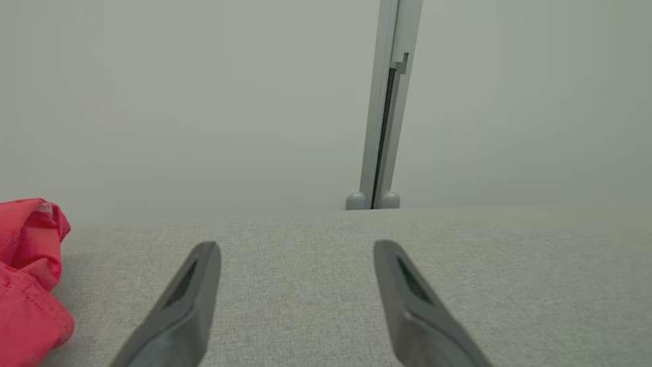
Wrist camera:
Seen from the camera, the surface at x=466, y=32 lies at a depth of 0.718m.
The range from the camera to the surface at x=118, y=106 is 0.660m.
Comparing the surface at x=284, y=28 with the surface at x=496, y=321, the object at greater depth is the surface at x=284, y=28.
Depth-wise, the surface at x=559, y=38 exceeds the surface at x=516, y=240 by 0.343m.
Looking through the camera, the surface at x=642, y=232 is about 0.447m away.
